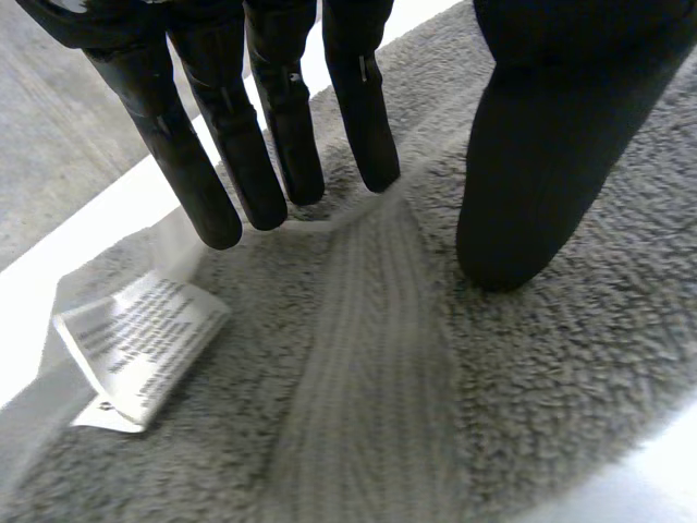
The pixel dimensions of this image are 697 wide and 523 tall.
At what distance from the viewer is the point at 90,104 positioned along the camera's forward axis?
19.31 inches

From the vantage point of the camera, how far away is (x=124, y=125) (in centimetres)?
52.0

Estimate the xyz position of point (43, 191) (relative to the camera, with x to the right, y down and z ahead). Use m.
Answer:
(-0.337, -0.081, 0.465)

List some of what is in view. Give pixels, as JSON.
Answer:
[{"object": "white care label", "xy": [136, 349]}]

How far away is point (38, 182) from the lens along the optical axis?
0.46 metres

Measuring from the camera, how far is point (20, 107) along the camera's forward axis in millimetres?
443

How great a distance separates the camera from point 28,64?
44.6cm

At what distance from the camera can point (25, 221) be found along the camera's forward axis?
0.46 meters

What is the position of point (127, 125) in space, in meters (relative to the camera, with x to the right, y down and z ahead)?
(-0.273, -0.172, 0.522)

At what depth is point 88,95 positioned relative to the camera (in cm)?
48.8

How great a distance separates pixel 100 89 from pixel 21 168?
0.13 m

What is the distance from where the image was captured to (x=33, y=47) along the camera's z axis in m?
0.45
